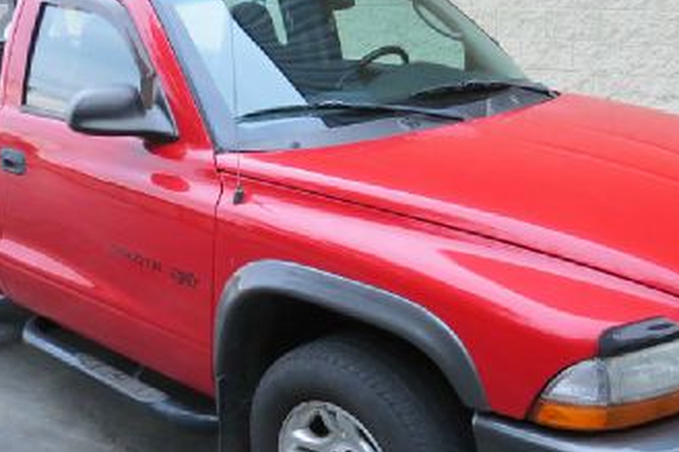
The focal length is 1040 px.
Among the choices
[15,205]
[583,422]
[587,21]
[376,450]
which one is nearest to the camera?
[583,422]

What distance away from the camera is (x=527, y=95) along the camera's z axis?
3.96 meters

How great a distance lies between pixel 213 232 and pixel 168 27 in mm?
779

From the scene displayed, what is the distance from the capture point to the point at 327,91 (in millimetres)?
3513

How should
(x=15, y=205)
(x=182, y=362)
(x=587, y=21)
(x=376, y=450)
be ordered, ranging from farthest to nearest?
(x=587, y=21)
(x=15, y=205)
(x=182, y=362)
(x=376, y=450)

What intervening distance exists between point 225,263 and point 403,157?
63 centimetres

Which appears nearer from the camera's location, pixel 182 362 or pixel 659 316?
pixel 659 316

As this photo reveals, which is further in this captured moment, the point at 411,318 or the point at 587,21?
the point at 587,21

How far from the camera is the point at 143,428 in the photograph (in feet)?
14.0

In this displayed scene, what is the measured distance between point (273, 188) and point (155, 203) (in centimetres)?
51

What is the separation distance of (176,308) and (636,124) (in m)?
1.72

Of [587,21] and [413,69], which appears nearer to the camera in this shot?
[413,69]

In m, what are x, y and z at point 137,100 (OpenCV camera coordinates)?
(-0.65, -0.40, 3.35)

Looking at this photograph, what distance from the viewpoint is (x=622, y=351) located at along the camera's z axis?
2.41 metres

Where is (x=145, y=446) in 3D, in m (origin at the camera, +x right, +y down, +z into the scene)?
(-0.78, 0.88, 4.12)

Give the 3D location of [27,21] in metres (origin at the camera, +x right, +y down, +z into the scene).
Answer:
(-1.24, -0.81, 4.16)

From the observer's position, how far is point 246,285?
120 inches

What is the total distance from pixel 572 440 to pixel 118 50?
7.15 ft

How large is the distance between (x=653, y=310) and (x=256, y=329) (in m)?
1.26

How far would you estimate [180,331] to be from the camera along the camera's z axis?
3438mm

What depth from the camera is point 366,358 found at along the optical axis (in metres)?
2.86

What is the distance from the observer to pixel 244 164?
3.18 meters

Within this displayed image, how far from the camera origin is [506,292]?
2.53 metres
